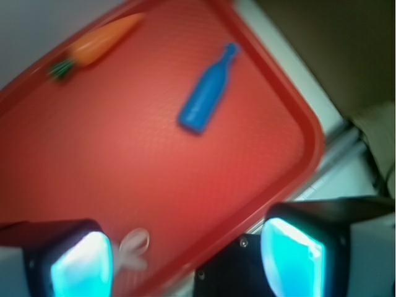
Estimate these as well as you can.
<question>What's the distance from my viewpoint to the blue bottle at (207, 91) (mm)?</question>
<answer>Close to 231mm.</answer>
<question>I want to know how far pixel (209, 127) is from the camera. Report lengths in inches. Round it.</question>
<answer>Its depth is about 10in.</answer>
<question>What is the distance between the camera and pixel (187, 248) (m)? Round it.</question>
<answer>Roughly 0.24m.</answer>
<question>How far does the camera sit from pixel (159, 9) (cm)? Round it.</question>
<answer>26cm.</answer>
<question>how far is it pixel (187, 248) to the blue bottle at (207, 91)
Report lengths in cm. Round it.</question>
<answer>My estimate is 18cm.</answer>
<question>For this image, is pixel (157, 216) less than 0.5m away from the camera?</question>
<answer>Yes.</answer>
